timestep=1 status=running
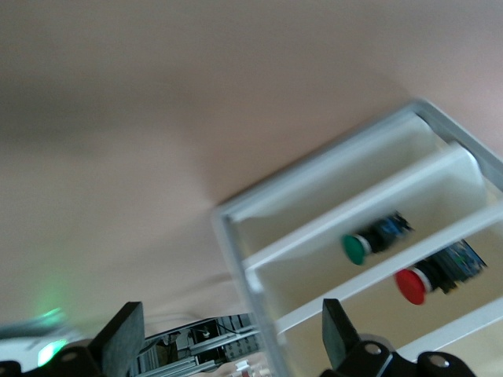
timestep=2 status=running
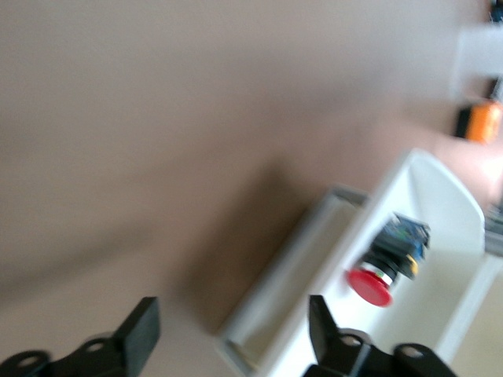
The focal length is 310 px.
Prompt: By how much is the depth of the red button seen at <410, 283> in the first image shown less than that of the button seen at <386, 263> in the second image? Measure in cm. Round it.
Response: 5

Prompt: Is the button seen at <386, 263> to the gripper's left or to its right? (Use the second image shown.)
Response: right

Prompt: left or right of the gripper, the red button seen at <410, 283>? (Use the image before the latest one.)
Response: right

